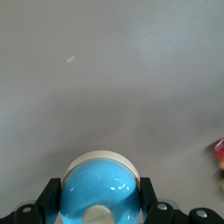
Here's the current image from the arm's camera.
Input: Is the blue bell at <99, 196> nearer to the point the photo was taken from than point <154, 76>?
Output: yes
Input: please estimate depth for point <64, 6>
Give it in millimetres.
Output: 240 mm from the camera.
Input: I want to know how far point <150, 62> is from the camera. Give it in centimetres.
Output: Roughly 24.6 cm.
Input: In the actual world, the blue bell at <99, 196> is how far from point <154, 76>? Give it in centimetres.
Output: roughly 16.6 cm
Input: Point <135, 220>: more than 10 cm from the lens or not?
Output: yes
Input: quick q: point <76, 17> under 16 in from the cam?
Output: yes
